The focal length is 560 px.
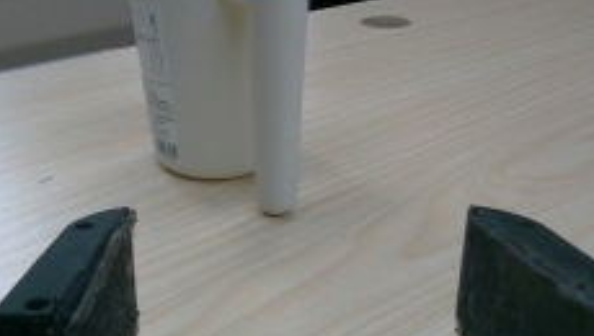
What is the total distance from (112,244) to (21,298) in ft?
0.065

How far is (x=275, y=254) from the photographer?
8.54 inches

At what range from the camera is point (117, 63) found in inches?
17.46

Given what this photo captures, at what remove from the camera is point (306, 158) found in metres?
0.292

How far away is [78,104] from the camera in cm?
36.3

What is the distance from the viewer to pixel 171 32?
0.234m

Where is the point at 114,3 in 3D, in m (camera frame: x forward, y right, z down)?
(1.563, -0.512, -0.458)

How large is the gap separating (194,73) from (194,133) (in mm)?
29

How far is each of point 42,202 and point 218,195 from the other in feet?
0.266

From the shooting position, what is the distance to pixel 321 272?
20.8cm

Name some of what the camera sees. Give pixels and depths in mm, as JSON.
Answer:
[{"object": "mug", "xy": [210, 63], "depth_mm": 238}]

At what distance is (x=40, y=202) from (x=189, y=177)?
7.0 cm

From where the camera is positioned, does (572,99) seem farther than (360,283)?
Yes

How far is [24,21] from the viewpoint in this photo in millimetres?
1439

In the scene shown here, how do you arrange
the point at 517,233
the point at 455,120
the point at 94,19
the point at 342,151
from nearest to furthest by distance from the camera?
the point at 517,233 < the point at 342,151 < the point at 455,120 < the point at 94,19

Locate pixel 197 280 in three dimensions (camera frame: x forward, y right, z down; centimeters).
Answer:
(20.2, -3.7, 4.1)

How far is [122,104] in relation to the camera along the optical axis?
360mm

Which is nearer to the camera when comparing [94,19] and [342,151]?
[342,151]
